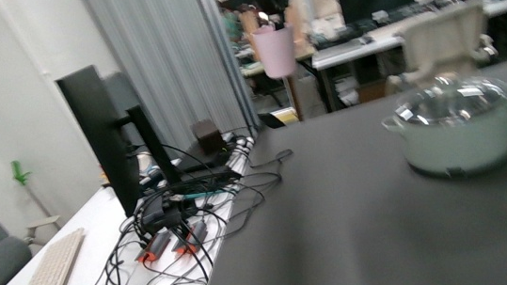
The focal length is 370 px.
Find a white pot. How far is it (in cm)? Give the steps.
Pixel: (468, 137)
Edges: (452, 80), (458, 175)
Span in the image = √((458 - 452)² + (175 - 80)²) = 95 px
Physical span ≈ 20.8 cm
Distance = focal length · physical span / span in the image = 370 · 20.8 / 95 = 81.0 cm
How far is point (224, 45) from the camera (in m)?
1.35
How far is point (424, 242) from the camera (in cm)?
65.9
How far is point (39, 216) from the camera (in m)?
2.47
